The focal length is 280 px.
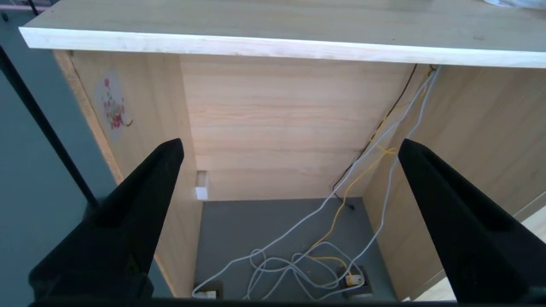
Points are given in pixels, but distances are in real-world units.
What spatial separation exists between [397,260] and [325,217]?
0.319 m

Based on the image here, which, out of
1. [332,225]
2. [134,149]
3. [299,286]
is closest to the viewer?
[134,149]

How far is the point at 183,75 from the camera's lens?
0.799 metres

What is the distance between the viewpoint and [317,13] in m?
0.339

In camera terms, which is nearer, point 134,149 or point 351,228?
point 134,149

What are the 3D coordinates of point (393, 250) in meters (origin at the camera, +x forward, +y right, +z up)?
(1.092, 0.448, -0.330)

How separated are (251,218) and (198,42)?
1003mm

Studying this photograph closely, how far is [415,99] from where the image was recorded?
2.993ft

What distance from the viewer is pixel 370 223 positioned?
1.243 m

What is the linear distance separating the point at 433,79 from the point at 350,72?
0.810ft

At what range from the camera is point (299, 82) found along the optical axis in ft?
2.827

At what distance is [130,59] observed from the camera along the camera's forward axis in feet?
1.435

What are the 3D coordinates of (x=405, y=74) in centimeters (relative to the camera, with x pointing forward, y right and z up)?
(88.3, 40.2, 27.6)

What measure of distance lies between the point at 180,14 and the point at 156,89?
0.973 feet

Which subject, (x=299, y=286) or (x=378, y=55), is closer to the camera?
(x=378, y=55)

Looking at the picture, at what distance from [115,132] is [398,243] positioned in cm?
100.5

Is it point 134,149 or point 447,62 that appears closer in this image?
point 447,62

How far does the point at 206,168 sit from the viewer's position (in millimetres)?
1086

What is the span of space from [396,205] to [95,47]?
1049mm

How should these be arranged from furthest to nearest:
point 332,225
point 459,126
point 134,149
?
point 332,225 → point 459,126 → point 134,149

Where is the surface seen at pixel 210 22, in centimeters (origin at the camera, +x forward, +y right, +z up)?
(29.3, -6.8, 14.6)

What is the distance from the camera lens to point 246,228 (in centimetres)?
118.3

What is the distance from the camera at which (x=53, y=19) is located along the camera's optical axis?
0.882 ft
